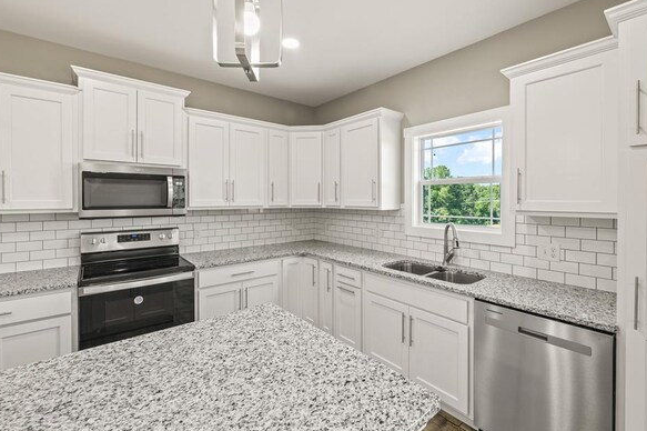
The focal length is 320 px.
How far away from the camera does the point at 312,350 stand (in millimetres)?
1126

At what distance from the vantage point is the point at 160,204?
109 inches

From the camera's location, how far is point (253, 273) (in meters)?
3.11

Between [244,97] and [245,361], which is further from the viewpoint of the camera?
[244,97]

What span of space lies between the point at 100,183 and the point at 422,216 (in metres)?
2.81

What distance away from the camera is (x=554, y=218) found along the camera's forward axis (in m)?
2.14

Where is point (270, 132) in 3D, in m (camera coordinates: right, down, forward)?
(-0.60, -0.93, 3.53)

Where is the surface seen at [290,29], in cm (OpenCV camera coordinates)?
(-25, -141, 236)

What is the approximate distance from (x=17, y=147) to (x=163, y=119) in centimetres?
100

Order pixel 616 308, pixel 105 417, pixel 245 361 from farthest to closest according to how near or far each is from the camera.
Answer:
pixel 616 308, pixel 245 361, pixel 105 417

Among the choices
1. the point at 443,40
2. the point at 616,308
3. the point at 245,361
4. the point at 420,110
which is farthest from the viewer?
the point at 420,110

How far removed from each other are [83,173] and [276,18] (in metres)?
1.86

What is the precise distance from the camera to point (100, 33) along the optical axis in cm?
240

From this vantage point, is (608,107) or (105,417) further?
(608,107)

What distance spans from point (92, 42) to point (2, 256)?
1803 mm

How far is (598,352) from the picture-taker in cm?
153

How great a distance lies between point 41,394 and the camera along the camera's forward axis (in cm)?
87

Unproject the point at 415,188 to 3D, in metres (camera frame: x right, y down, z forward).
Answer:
(0.91, -0.27, 3.11)

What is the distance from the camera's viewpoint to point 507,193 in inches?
94.7

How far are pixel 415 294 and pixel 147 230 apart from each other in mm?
2412

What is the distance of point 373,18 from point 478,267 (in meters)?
2.06

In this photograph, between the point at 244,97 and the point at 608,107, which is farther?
the point at 244,97

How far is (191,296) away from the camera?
2656 millimetres
